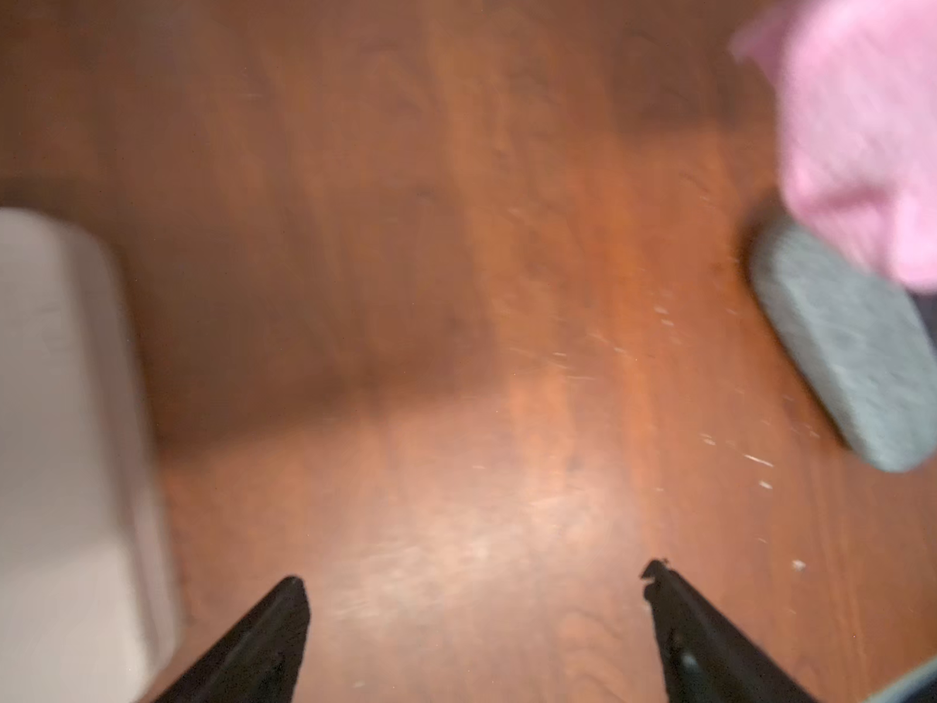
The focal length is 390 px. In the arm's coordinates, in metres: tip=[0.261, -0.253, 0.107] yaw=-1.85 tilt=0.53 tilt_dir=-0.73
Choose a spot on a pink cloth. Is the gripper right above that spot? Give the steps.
Pink cloth: at (875, 191)
Where the gripper would land: (436, 471)
Gap right in the picture ≈ 0.096 m
Gap up in the picture ≈ 0.088 m
Picture right, in the arm's axes = (cos(yaw), sin(yaw)) = (cos(-1.85), sin(-1.85)) = (-0.276, -0.961)
Picture up, in the arm's axes = (-sin(yaw), cos(yaw)) = (0.961, -0.276)
Move = gap right × picture right + gap up × picture up = 0.096 × (-0.276, -0.961) + 0.088 × (0.961, -0.276) = (0.058, -0.117) m
New position = tip + move = (0.261, -0.253) + (0.058, -0.117) = (0.319, -0.370) m
Length of the move = √(0.058² + (-0.117)²) = 0.131 m
Lined up (within 0.02 m)? 0.131 ≥ 0.02, so no
